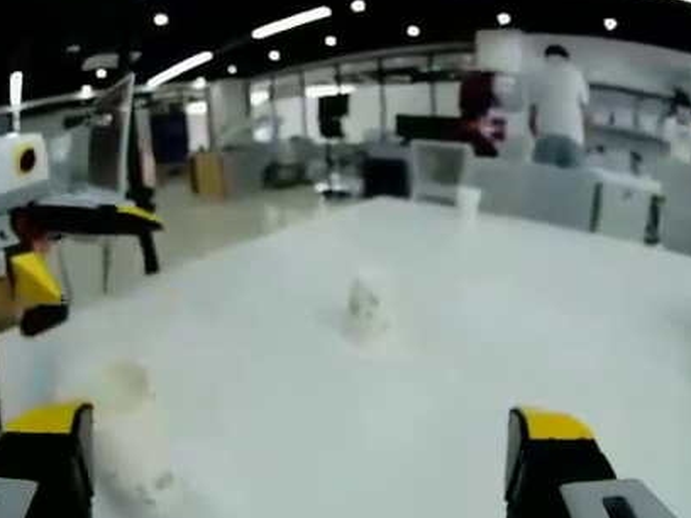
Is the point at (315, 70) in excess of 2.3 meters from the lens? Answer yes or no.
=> yes
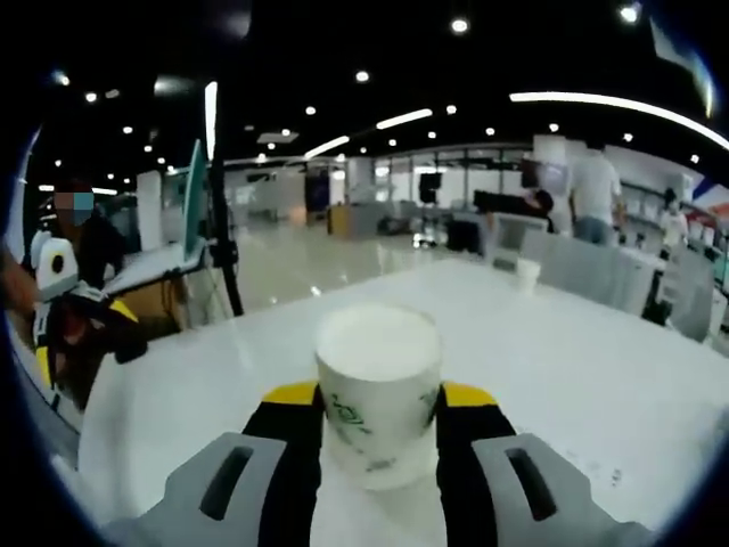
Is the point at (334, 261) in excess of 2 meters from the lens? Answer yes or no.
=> yes
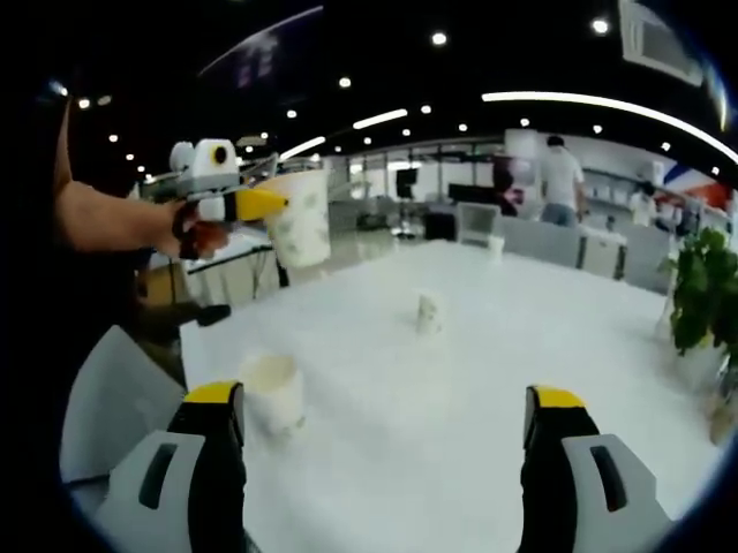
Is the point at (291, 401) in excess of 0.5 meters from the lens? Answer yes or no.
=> no
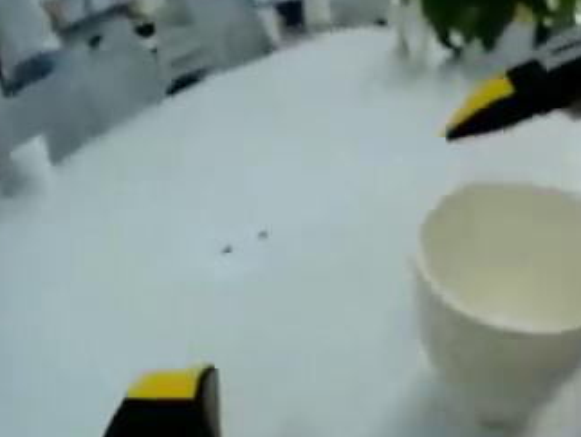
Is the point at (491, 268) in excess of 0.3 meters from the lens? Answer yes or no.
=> no
